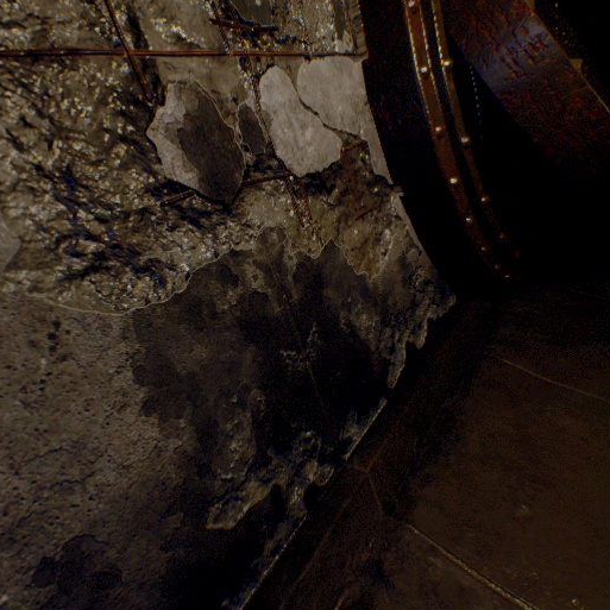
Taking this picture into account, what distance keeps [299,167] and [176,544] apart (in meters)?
1.23

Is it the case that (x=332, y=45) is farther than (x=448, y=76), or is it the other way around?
(x=448, y=76)

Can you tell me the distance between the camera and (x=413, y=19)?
5.30ft

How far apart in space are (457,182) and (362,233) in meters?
0.57

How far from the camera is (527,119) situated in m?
1.77

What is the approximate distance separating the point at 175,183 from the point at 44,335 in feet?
1.60

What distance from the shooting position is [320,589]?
122 centimetres

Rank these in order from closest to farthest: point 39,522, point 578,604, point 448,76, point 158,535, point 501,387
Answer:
point 39,522 → point 158,535 → point 578,604 → point 448,76 → point 501,387

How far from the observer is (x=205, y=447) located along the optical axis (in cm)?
104

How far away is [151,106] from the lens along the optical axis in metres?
0.95

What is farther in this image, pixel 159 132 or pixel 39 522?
pixel 159 132

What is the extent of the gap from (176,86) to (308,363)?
37.6 inches

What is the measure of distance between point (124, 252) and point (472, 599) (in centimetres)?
154

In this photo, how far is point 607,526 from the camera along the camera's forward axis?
1515mm

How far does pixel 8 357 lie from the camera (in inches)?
27.9

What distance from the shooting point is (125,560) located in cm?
86

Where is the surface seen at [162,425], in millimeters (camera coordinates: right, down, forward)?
(-360, 301, 944)

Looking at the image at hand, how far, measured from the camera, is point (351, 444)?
1575 millimetres

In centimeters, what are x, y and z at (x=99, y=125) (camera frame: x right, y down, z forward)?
(-47, -41, 85)

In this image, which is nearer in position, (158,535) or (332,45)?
(158,535)

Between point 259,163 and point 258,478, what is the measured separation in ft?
3.29

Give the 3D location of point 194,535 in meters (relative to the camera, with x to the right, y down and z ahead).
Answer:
(-0.29, 0.61, 1.00)

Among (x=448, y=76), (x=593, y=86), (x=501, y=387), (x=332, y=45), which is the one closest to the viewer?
(x=332, y=45)
